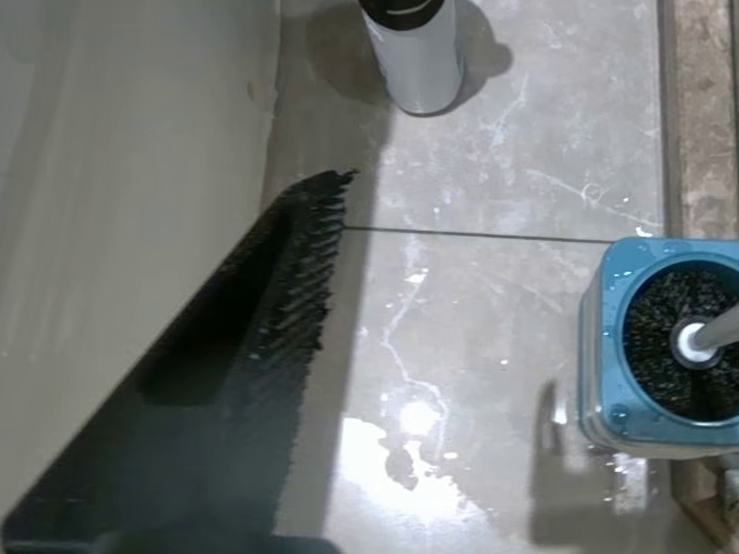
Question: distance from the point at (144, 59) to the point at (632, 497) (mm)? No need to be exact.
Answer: 403 millimeters

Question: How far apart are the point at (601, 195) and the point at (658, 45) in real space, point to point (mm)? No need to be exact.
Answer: 139 millimeters

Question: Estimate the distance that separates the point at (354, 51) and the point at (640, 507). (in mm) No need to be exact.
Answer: 405 millimeters

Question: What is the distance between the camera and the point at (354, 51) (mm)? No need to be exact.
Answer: 594 millimeters

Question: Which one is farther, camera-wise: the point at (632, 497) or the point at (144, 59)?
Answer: the point at (632, 497)

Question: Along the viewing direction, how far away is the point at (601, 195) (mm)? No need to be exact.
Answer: 537 millimeters

